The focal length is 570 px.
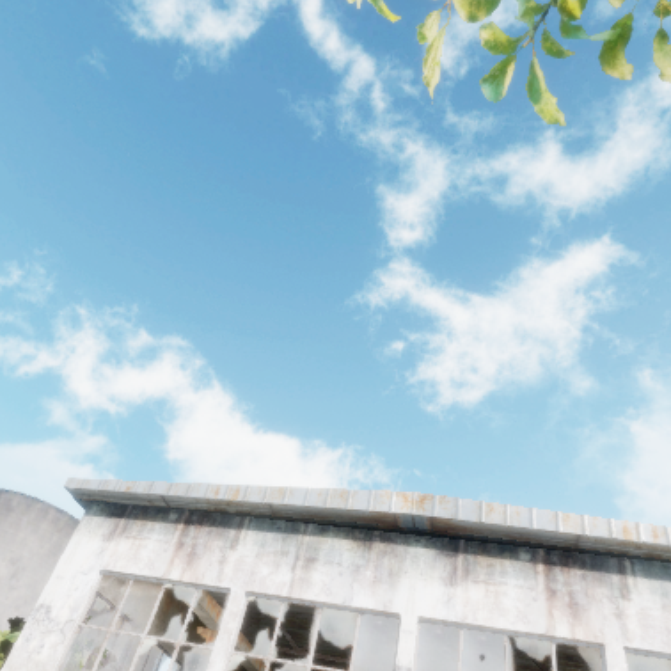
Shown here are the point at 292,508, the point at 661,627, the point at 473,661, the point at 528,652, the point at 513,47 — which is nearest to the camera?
the point at 513,47

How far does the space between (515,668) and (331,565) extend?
10.7m

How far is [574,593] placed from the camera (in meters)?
12.1

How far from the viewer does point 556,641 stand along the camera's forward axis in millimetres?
11609

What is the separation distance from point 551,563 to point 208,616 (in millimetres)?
9694

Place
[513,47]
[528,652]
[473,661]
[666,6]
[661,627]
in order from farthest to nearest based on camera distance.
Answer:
[473,661], [528,652], [661,627], [513,47], [666,6]

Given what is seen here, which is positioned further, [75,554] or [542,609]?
[75,554]

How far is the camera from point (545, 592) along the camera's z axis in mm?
12209

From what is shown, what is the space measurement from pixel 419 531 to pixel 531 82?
1311cm

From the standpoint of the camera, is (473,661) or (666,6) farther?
(473,661)

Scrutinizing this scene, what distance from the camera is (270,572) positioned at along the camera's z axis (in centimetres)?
1352

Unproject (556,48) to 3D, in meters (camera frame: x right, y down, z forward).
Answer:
(0.80, -1.04, 2.14)

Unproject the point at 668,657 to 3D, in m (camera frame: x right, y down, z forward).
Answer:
(6.57, 6.41, 11.10)

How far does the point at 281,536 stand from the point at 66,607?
18.4ft

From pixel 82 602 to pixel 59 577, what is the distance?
1.11 metres

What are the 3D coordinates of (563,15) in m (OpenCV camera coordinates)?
(0.81, -1.13, 2.09)

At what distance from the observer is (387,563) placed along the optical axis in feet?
43.4

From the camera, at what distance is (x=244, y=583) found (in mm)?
13434

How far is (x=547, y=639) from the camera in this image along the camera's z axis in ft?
38.3

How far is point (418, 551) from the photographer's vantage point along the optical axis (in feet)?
43.7

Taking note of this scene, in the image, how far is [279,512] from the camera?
14.5 metres

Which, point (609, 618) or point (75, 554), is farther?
point (75, 554)

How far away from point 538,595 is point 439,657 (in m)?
10.4
